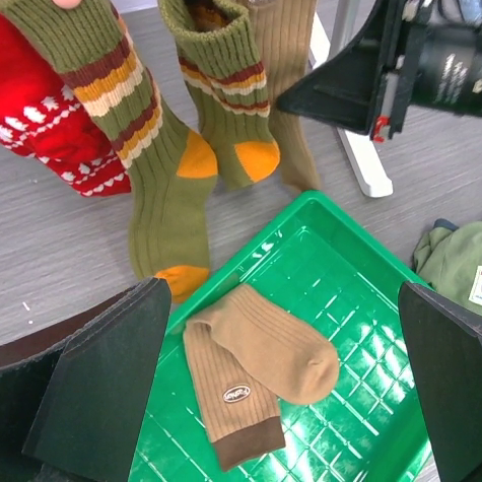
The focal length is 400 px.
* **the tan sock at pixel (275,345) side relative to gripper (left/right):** left
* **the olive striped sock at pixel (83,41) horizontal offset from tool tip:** 10.3 cm left
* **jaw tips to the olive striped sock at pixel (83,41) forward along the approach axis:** 12.7 cm
